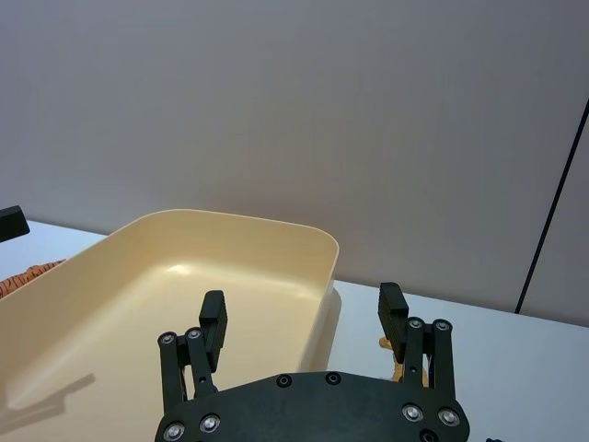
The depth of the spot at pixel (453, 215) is 39.1 cm.
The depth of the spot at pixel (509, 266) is 39.6 cm.
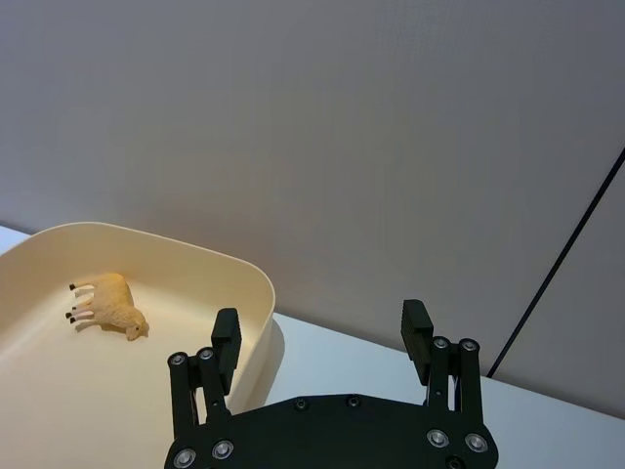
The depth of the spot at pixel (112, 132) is 34.0 cm.
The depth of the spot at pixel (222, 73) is 27.4 cm.
